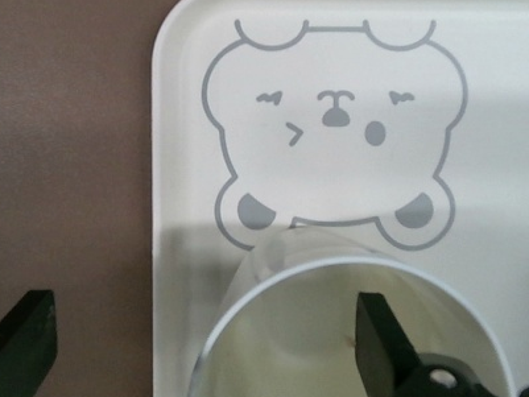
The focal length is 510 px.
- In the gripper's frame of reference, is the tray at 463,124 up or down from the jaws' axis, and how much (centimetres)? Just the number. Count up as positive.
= 6.0
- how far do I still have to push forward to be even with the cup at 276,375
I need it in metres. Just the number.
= 0.027
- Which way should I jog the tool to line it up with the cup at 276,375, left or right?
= right
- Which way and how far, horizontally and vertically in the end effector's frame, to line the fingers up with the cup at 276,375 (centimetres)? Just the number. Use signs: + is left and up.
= -2.5, -3.5
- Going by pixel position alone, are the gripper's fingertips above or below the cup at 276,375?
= above
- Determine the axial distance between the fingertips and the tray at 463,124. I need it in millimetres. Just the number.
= 41
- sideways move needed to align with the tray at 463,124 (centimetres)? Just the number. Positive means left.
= -9.9
